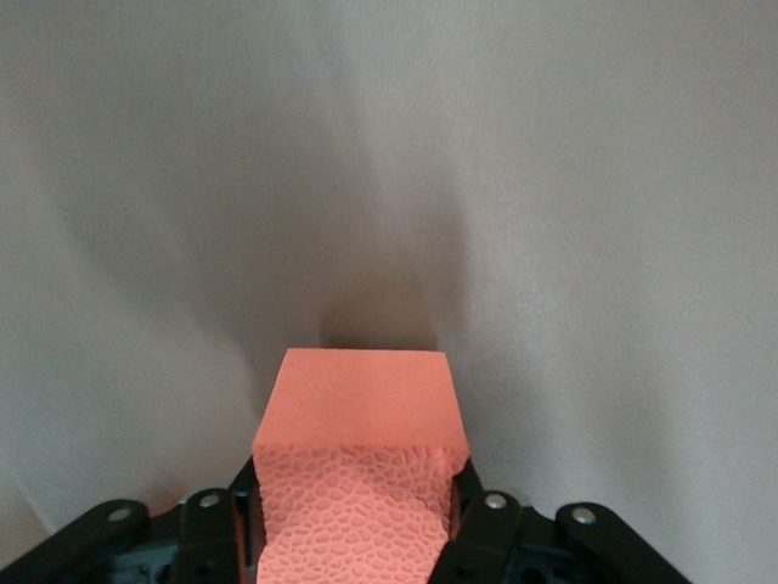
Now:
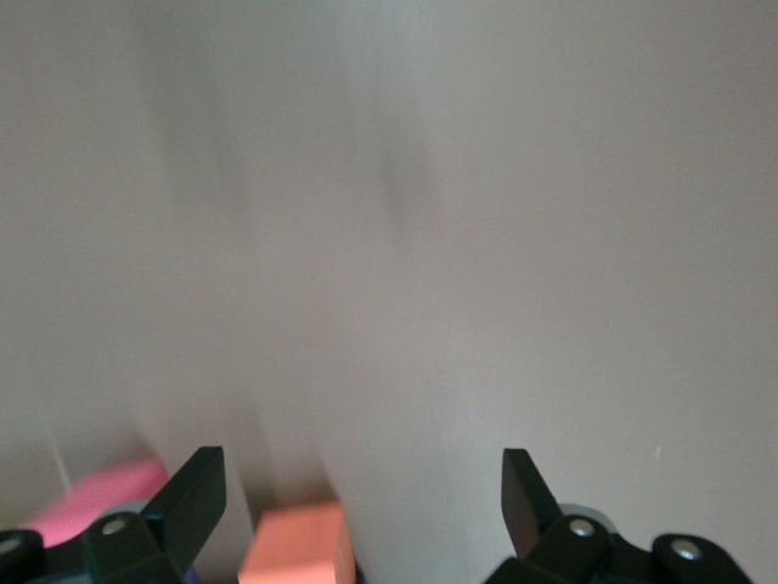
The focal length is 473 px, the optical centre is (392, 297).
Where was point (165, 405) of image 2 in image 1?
[194, 430]
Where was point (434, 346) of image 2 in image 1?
[643, 290]
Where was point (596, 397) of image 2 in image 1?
out of view
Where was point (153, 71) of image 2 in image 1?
out of view
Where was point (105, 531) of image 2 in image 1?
on the gripper
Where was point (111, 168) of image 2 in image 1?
[2, 8]
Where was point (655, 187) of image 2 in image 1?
out of view
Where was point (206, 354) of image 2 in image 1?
[246, 345]
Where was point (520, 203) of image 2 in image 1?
out of view
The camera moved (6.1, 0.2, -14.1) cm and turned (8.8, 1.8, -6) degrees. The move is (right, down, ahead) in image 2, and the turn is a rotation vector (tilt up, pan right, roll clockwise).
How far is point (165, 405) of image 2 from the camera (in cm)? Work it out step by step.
Same point in image 1: (194, 430)
Lens distortion: small
With the camera's turn undone = (194, 430) rotated by (-8.8, -1.8, 6) degrees = (147, 491)
Parallax in y = 491 - 405 = 86 px
Pixels from centre = 491 - 297 = 194 px
Depth = (focal length · move down - pixels from centre · move ahead) / parallax = (473 · 0.2 - 194 · (-14.1)) / 86 = (94.6 - (-2735.4)) / 86 = 2830 / 86 = 32.9 cm
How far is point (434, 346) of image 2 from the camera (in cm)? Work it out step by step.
Same point in image 1: (643, 290)
Lens distortion: small
With the camera's turn undone = (643, 290) rotated by (-8.8, -1.8, 6) degrees = (623, 388)
Parallax in x = 623 - 434 = 189 px
Pixels from centre = 623 - 392 = 231 px
Depth = (focal length · move right - pixels from centre · move ahead) / parallax = (473 · 6.1 - 231 · (-14.1)) / 189 = (2885.3 - (-3257.1)) / 189 = 6142.4 / 189 = 32.5 cm
